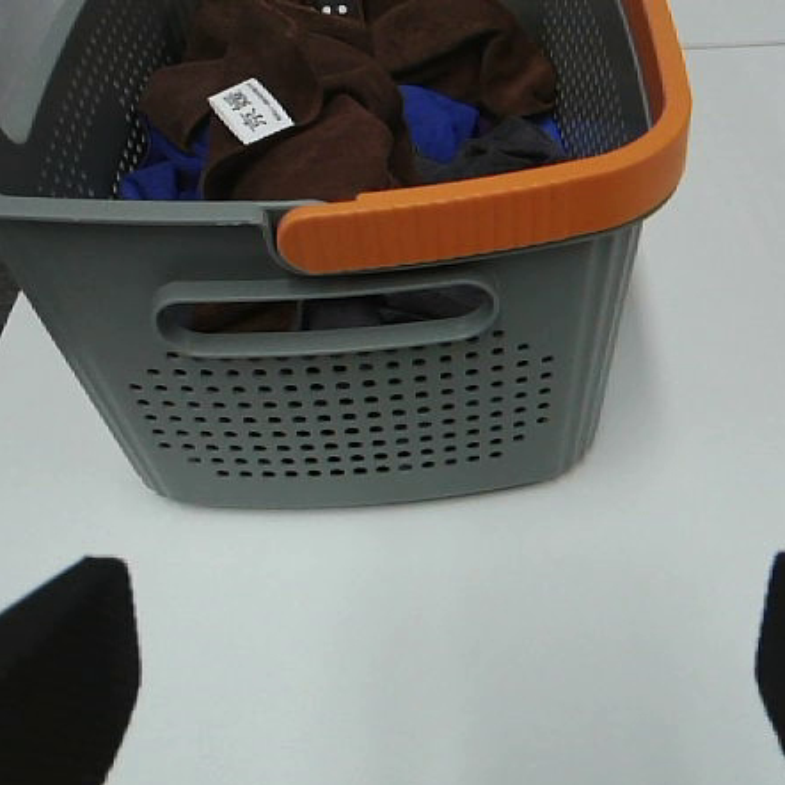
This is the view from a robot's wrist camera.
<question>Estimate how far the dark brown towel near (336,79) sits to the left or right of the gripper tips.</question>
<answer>left: 2.0 in</answer>
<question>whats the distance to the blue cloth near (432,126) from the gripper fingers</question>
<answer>16.9 in</answer>
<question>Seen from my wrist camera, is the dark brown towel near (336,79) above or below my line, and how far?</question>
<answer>up: 2.4 in</answer>
